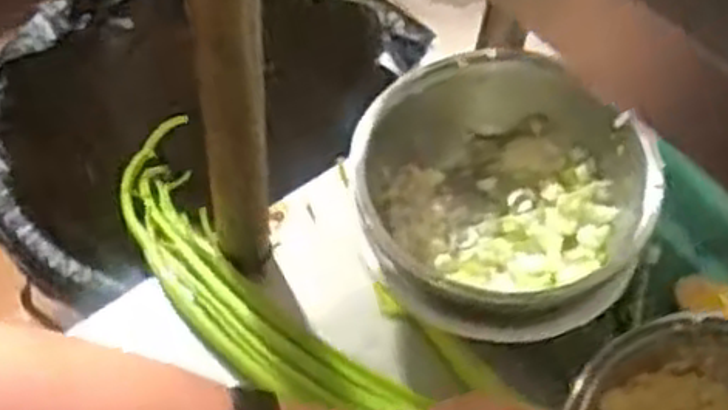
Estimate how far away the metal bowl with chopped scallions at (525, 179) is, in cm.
69.0
